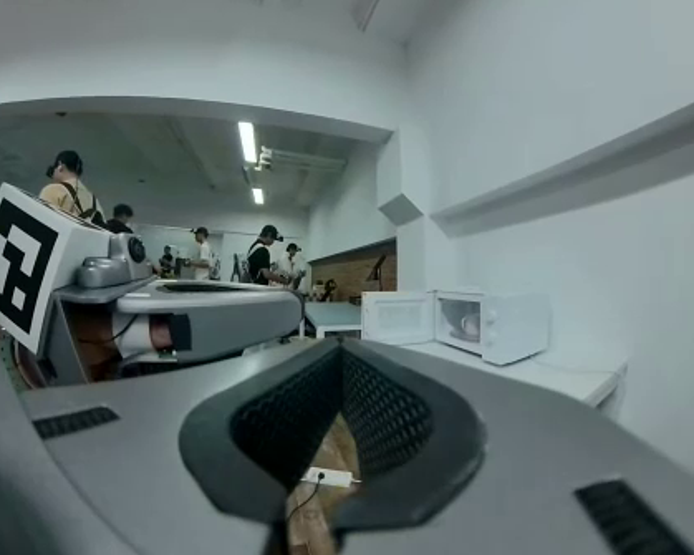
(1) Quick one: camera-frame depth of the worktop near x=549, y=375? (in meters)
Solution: It's about 0.720 m away.
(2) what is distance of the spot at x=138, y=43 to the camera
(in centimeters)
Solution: About 100.1 cm.
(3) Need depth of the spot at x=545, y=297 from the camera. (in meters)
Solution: Somewhere near 0.896 m.
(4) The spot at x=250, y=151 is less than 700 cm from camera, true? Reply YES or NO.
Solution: YES
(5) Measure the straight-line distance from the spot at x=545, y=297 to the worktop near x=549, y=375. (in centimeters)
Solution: It's about 33.4 cm.
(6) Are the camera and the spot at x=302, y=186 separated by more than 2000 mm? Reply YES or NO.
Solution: YES
